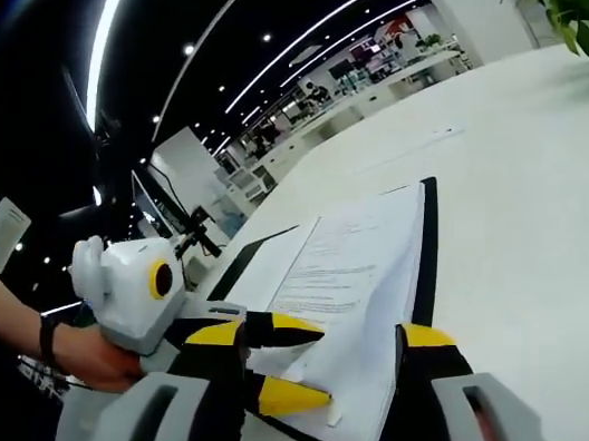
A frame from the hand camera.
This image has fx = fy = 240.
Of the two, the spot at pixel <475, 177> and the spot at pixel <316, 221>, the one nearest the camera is the spot at pixel <475, 177>.
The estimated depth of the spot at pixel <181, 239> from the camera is 0.606 m.
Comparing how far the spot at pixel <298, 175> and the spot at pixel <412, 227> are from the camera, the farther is the spot at pixel <298, 175>.
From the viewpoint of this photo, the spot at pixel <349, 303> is 0.202 m away.
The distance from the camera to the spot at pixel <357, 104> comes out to 2.122 m.
